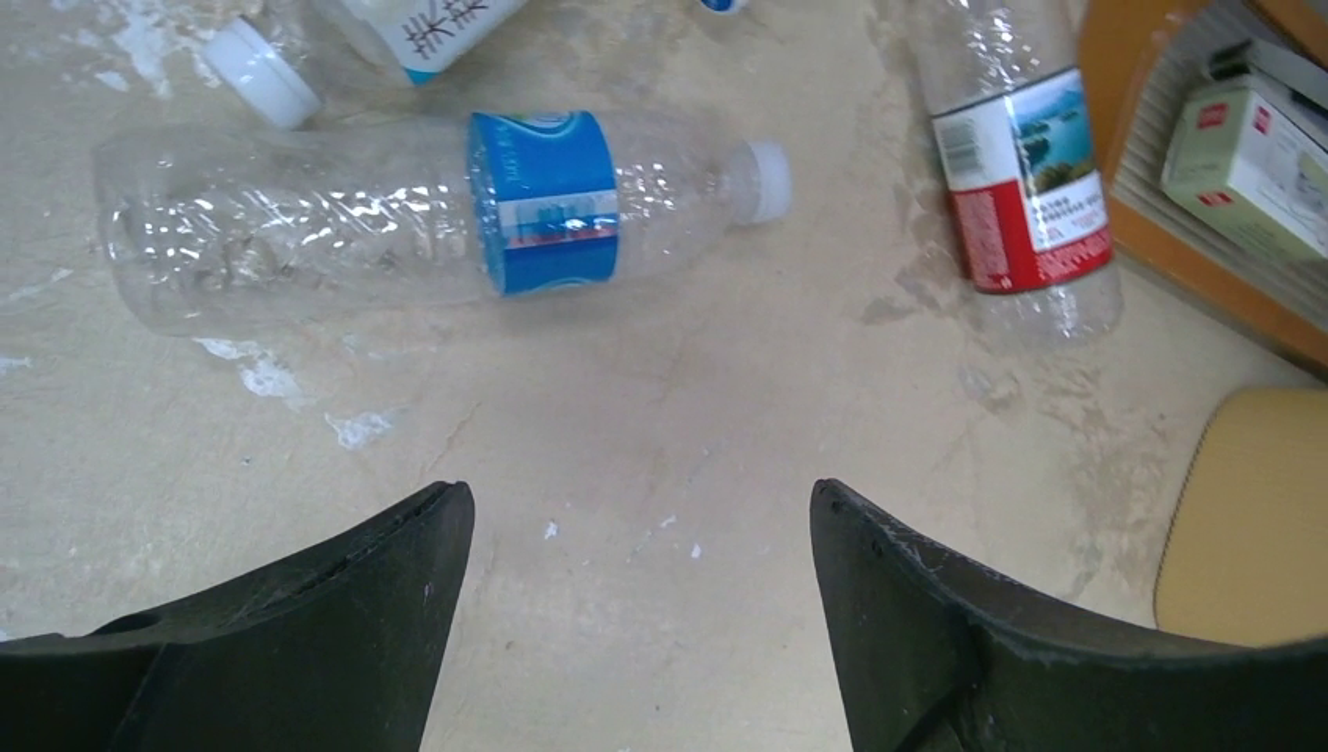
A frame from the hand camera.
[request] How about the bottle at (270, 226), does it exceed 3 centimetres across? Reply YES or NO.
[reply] YES
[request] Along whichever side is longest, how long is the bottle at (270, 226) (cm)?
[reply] 24.0
